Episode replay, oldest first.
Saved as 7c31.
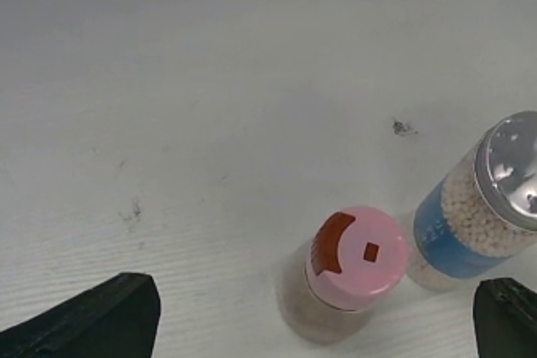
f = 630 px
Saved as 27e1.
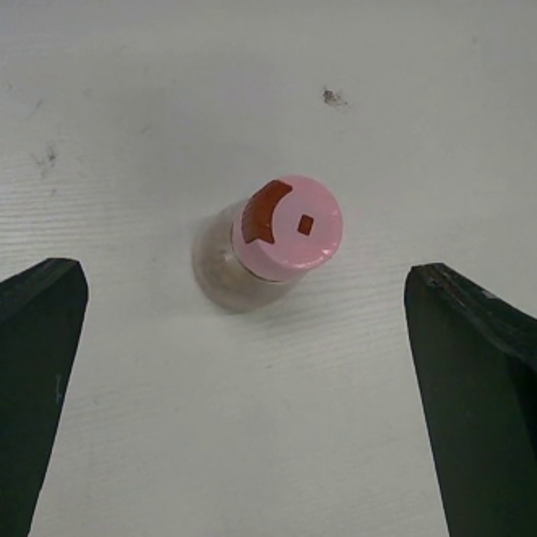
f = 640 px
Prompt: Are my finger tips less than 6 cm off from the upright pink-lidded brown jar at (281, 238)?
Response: no

